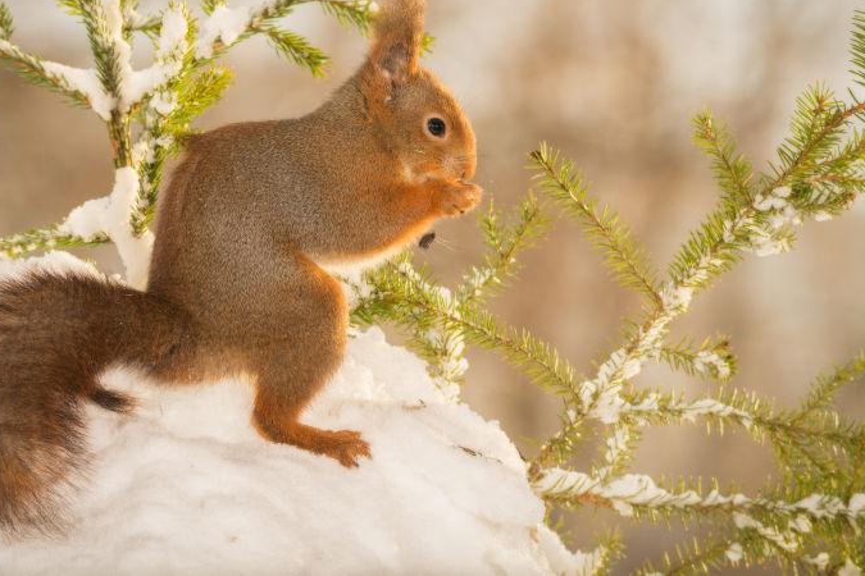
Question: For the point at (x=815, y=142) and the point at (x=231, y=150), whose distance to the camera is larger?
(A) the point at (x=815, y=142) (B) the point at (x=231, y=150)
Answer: B

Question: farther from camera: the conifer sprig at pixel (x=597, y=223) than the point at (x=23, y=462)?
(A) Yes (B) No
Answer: A

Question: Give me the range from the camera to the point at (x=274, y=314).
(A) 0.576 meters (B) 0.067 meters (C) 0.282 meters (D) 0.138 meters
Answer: A

